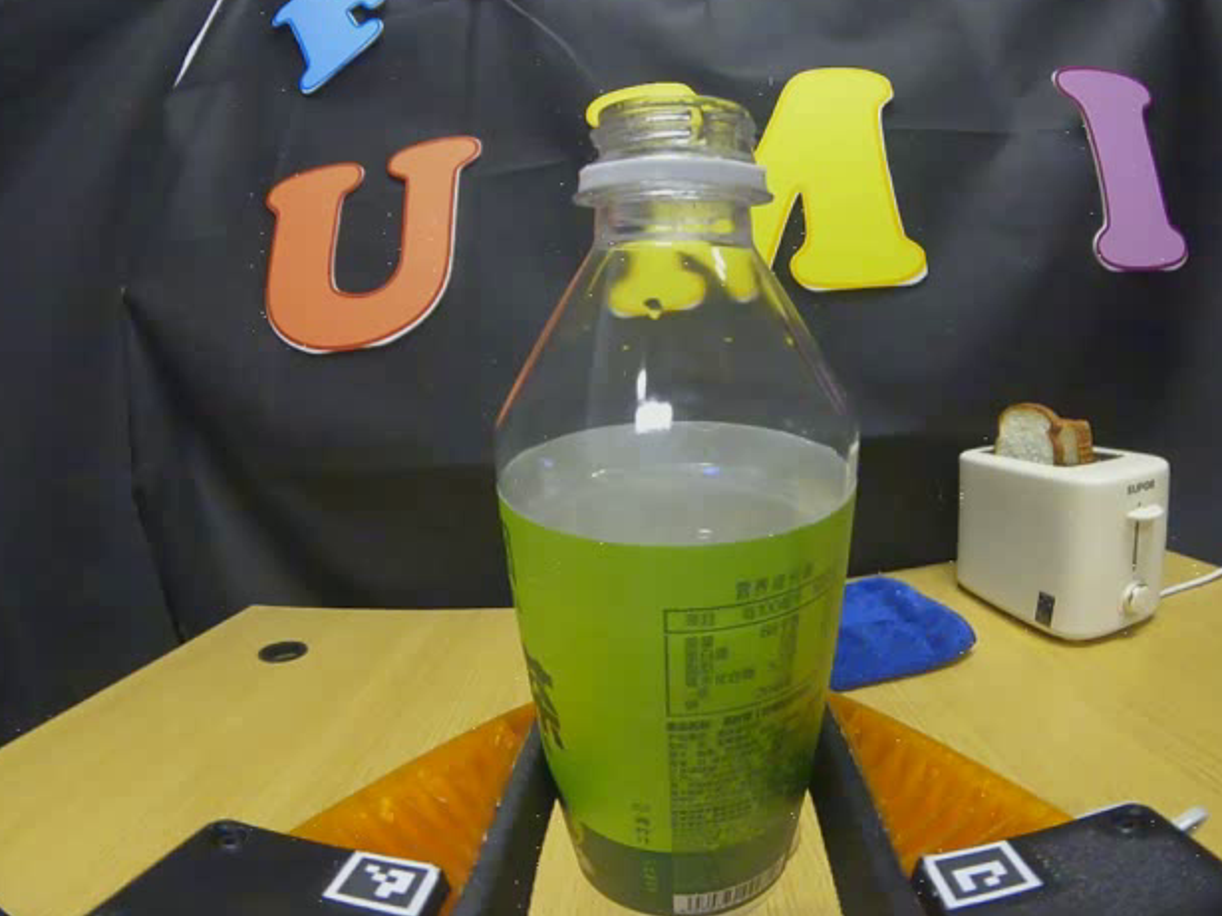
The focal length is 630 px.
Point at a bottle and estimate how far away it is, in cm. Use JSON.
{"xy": [676, 428], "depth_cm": 8.7}
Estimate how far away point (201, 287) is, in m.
0.62
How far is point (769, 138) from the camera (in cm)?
58.8
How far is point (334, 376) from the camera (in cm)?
62.6
